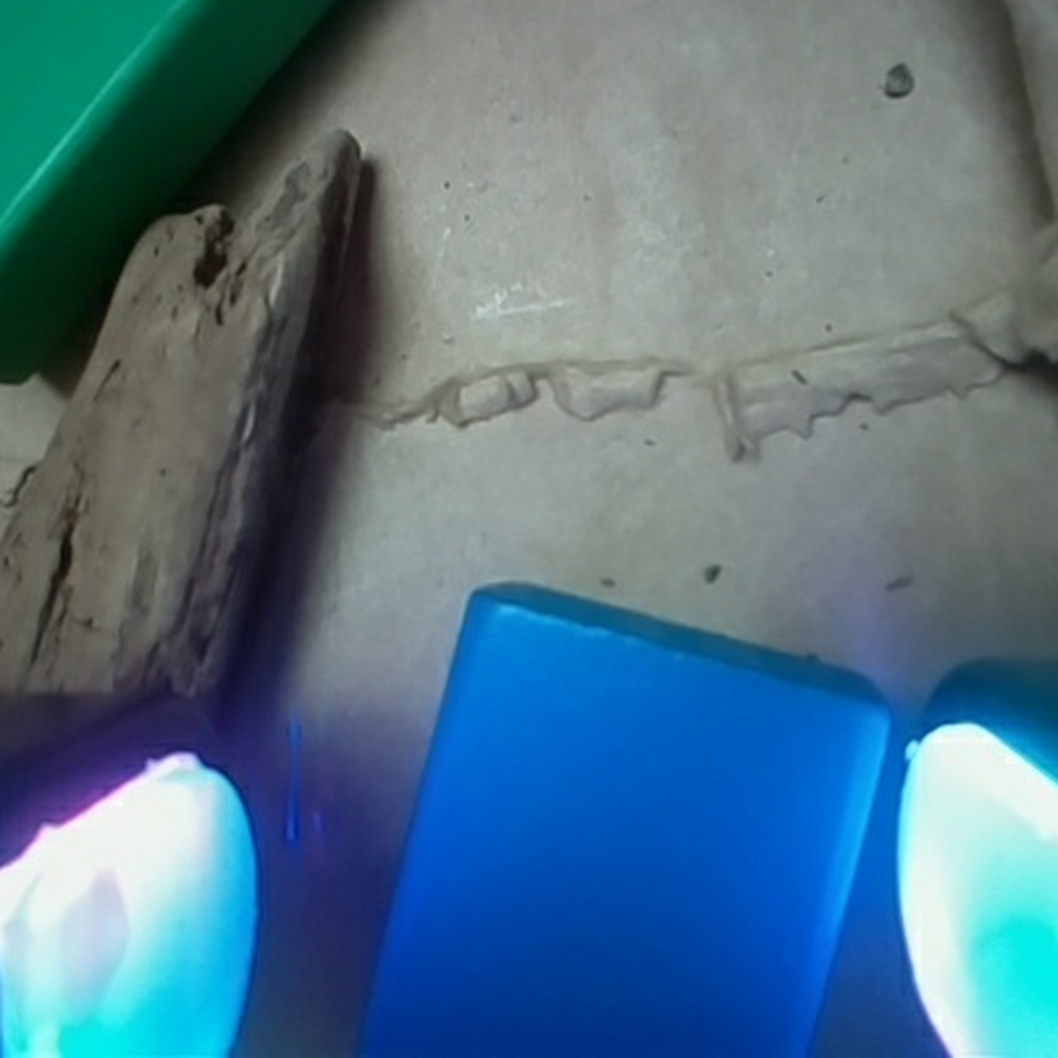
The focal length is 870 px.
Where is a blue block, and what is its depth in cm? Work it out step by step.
Location: (649, 788)
Opposite edges: (415, 812), (841, 917)
Size in pixels = √((841 − 415)² + (917 − 812)²) = 439 px
True size ≈ 2.9 cm
Depth = focal length × true size ÷ size in pixels = 870 × 2.9 ÷ 439 = 5.7 cm
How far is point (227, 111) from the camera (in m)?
0.08
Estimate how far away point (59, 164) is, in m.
0.07
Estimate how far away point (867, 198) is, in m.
0.07
